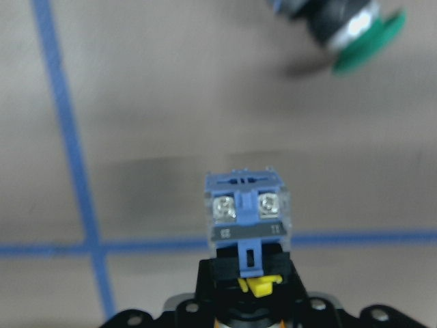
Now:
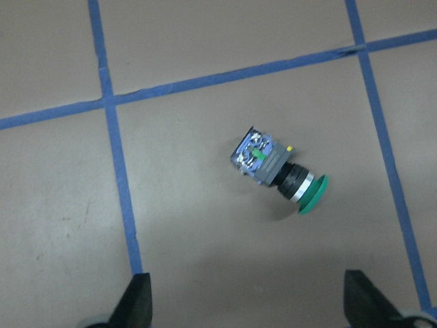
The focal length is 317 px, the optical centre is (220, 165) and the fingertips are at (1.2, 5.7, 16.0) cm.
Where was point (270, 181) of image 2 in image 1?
[298, 6]
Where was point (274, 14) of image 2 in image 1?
out of view
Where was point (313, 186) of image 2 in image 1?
[373, 26]
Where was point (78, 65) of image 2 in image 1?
out of view
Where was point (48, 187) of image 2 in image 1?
out of view
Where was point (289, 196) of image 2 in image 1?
[325, 38]
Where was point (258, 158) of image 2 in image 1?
out of view
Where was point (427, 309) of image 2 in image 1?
out of view
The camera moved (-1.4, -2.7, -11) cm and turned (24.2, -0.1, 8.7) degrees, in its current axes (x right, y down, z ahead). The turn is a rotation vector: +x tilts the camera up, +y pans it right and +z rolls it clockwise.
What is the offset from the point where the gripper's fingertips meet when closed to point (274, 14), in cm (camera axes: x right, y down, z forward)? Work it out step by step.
In image 1: out of view, so can't triangulate
Depth ≈ 29.7 cm
Right of the camera = (x - centre x) · depth / focal length = (274 - 220) · 29.7 / 317 = 5.1 cm
Down from the camera = (y - centre y) · depth / focal length = (14 - 165) · 29.7 / 317 = -14.1 cm
Offset = (right, down, depth) - fingertips = (5.1, -14.1, 29.7) - (1.2, 5.7, 16.0) = (3.9, -19.8, 13.7) cm
Between the fingers? no
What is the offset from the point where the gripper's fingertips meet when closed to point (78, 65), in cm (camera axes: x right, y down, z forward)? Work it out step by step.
In image 1: out of view, so can't triangulate
Depth ≈ 29.2 cm
Right of the camera = (x - centre x) · depth / focal length = (78 - 220) · 29.2 / 317 = -13.1 cm
Down from the camera = (y - centre y) · depth / focal length = (65 - 165) · 29.2 / 317 = -9.2 cm
Offset = (right, down, depth) - fingertips = (-13.1, -9.2, 29.2) - (1.2, 5.7, 16.0) = (-14.3, -14.9, 13.2) cm
Between the fingers? no
